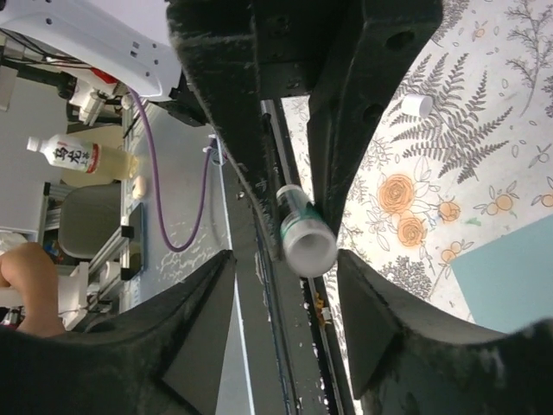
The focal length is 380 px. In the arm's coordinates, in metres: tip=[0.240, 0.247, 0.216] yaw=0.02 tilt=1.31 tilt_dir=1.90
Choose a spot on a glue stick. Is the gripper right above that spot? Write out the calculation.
Glue stick: pixel (307, 237)
Going straight down, the gripper lands at: (490, 289)
Gap right in the image ≈ 0.014 m, ignoring height (the point only appears left of the landing spot because of the viewpoint)
Gap up in the image ≈ 0.006 m
Image right, in the arm's axes = (cos(yaw), sin(yaw)) = (cos(0.02), sin(0.02)) = (1.000, 0.020)
Image up, in the arm's axes = (-sin(yaw), cos(yaw)) = (-0.020, 1.000)
Move = gap right × image right + gap up × image up = 0.014 × (1.000, 0.020) + 0.006 × (-0.020, 1.000) = (0.014, 0.006) m
New position = tip + move = (0.240, 0.247) + (0.014, 0.006) = (0.254, 0.253) m
Distance to move = √(0.014² + 0.006²) = 0.015 m
Lined up (within 0.02 m)? 0.015 < 0.02, so yes
